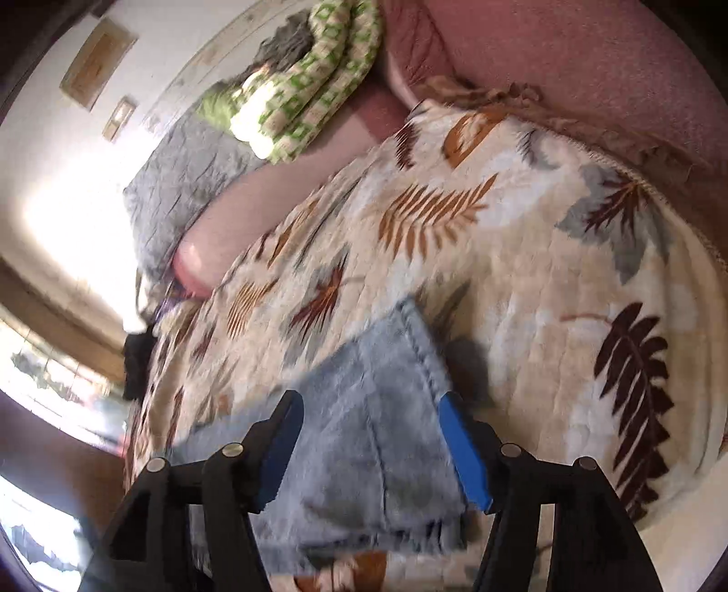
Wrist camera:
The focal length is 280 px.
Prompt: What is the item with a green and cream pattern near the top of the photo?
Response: It is a piece of patterned fabric, like a folded blanket or cloth.

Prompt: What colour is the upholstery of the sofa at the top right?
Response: Dusty pink or reddish

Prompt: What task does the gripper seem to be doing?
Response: Folding or handling a garment

Prompt: Please identify which of the surface at <537, 391> and the pants at <377, 428> is nearest the camera. Answer in a sentence.
Response: The surface at <537, 391> is closer.

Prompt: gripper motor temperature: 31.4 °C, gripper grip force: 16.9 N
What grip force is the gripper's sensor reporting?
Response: The reported grip force is 16.9 N.

